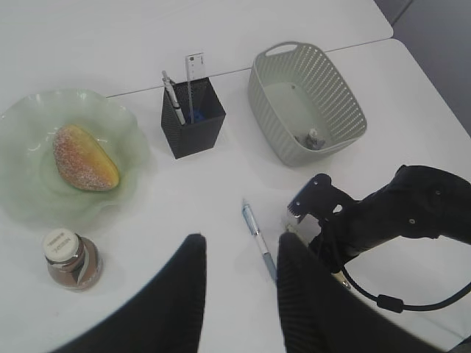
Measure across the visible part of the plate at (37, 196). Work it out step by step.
Real size ≈ 21.3 cm
Opposite edges: (74, 89), (74, 226)
Size in pixels = 226 - 89 = 137 px
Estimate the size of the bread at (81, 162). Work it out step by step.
Real size ≈ 11.0 cm
Opposite edges: (57, 131), (104, 191)
Size in pixels = √((104 - 57)² + (191 - 131)²) = 76 px
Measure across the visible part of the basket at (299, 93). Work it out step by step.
Real size ≈ 17.8 cm
Opposite edges: (258, 123), (343, 79)
Size in pixels = √((343 - 258)² + (123 - 79)²) = 96 px
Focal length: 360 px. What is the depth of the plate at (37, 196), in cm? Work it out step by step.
Depth = focal length · real size / size in pixels = 360 · 21.3 / 137 = 56.0 cm
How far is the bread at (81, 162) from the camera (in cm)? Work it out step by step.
Depth = focal length · real size / size in pixels = 360 · 11.0 / 76 = 52.1 cm
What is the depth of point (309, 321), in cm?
7.6
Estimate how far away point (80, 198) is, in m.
0.548
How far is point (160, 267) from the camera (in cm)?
53.7
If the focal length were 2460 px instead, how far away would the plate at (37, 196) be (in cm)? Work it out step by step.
Depth = focal length · real size / size in pixels = 2460 · 21.3 / 137 = 382.5 cm
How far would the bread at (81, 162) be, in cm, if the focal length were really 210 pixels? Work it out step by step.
Depth = focal length · real size / size in pixels = 210 · 11.0 / 76 = 30.4 cm
